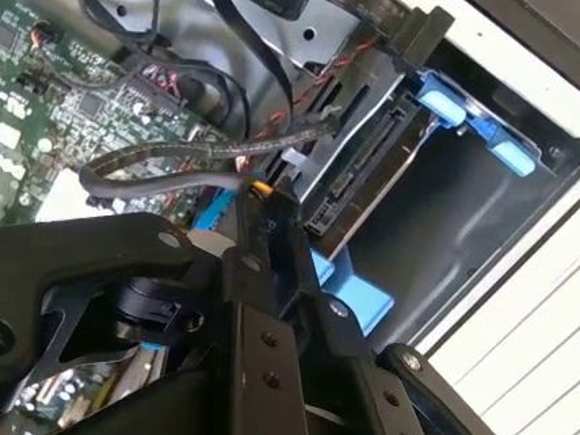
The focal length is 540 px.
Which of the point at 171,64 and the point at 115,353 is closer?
the point at 115,353

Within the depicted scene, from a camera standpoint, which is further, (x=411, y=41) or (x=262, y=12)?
(x=262, y=12)

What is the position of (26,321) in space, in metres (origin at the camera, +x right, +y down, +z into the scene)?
(-0.036, 0.014, 0.070)

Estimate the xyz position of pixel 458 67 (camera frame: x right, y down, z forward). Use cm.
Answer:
(5.5, -4.9, 18.6)

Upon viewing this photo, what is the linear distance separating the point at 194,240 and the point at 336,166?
0.305ft

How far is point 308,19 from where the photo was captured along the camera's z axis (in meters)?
0.230

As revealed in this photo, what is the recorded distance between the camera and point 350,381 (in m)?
0.098

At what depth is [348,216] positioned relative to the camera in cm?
20.8

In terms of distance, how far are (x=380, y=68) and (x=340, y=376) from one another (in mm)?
138

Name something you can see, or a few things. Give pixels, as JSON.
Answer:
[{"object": "black wire", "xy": [152, 186]}]

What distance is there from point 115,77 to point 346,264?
18.7 cm

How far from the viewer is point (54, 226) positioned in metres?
0.092

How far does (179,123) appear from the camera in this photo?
324mm

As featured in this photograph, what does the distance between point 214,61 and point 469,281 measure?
0.647 feet

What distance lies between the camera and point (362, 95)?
210 mm

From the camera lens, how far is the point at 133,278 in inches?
3.91

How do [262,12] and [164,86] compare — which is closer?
[262,12]

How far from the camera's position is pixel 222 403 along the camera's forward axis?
0.077 m
